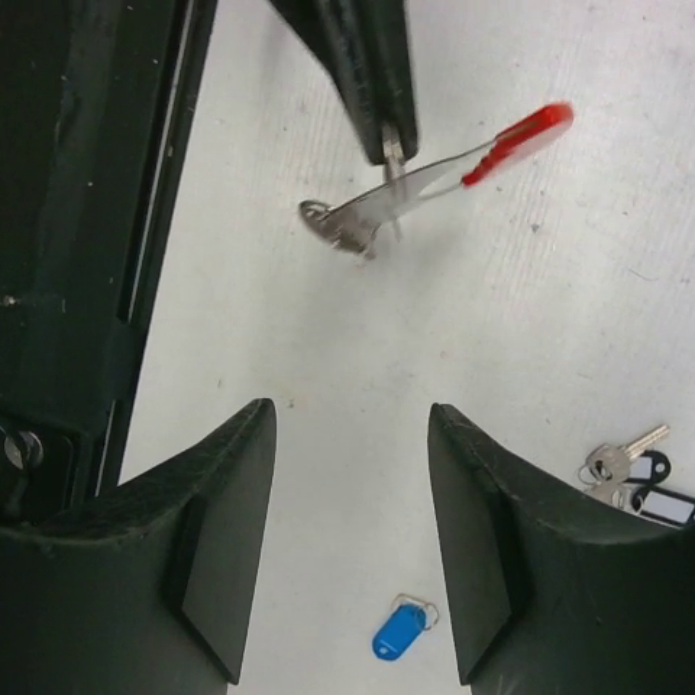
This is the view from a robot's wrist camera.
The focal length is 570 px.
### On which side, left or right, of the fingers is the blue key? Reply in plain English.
Right for the blue key.

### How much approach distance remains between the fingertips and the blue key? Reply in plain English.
0.023 metres or so.

